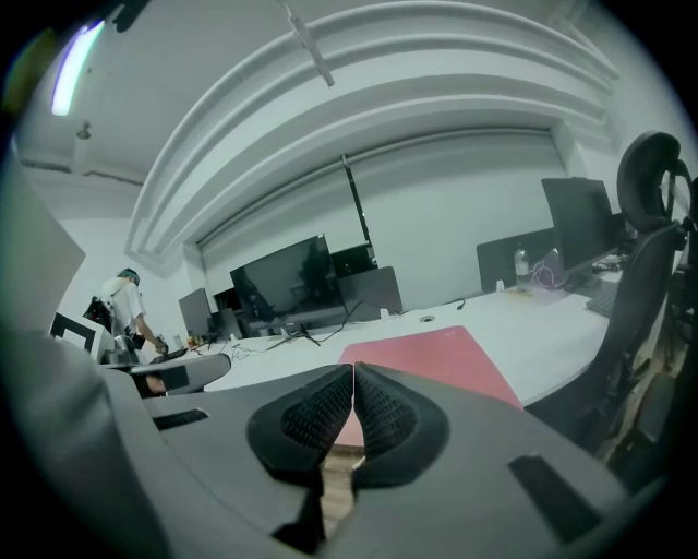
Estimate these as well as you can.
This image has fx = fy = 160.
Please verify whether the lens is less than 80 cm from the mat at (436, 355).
Yes.
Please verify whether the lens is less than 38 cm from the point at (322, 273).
No.
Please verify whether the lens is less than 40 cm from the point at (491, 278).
No.
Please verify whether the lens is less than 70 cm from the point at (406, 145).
No.
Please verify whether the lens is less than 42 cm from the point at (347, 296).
No.
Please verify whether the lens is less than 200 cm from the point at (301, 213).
Yes.
